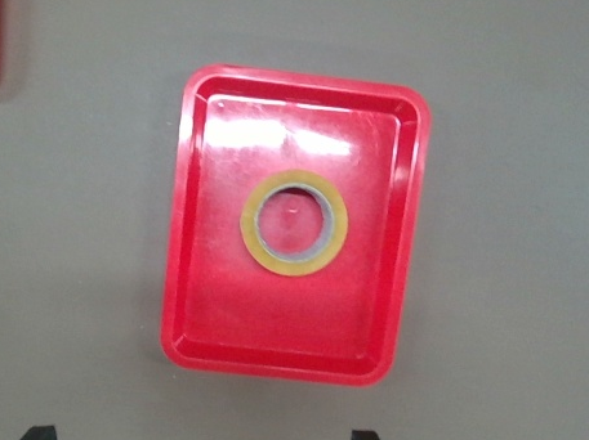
Determine the physical width of the tray near (200, 323).
approximately 265 mm
Tell me how far it is between the tray near (200, 323) and the tape near (294, 223).
approximately 159 mm
Tell me the distance between the camera and the tray near (200, 323).
approximately 582 mm
